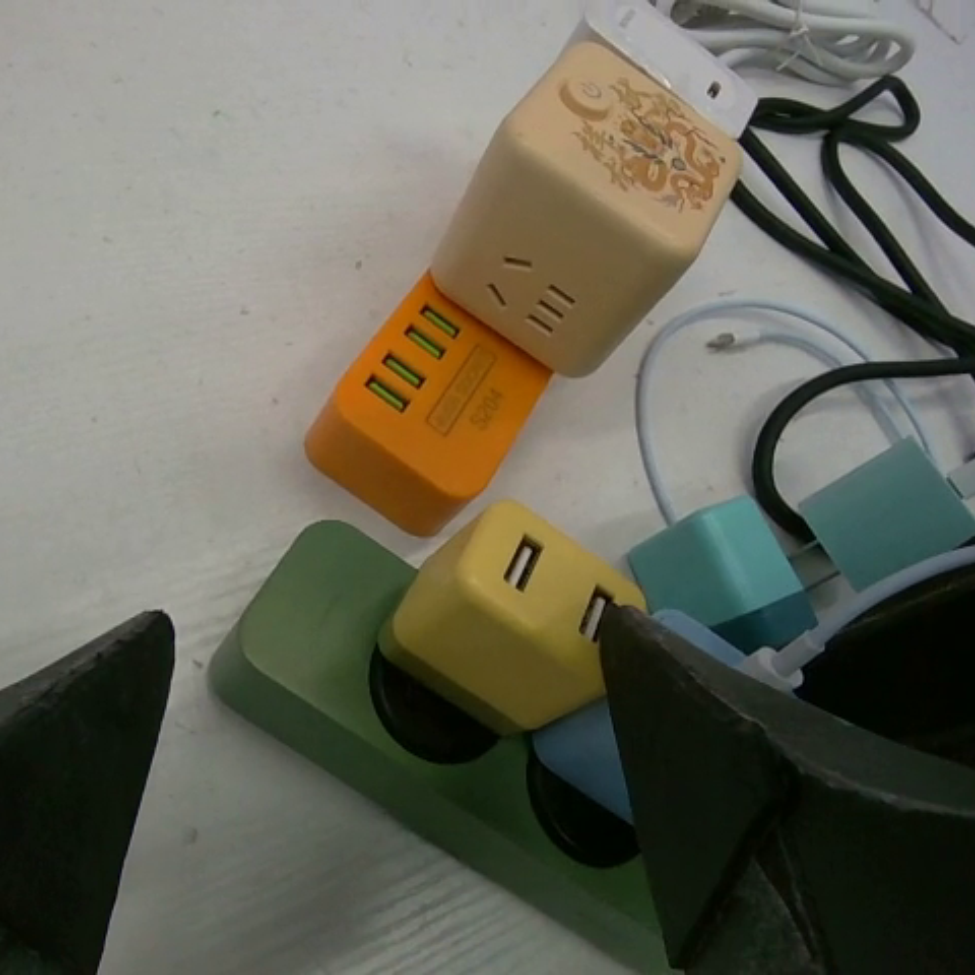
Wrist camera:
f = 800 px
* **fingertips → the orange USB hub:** 3 inches
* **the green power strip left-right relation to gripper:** left
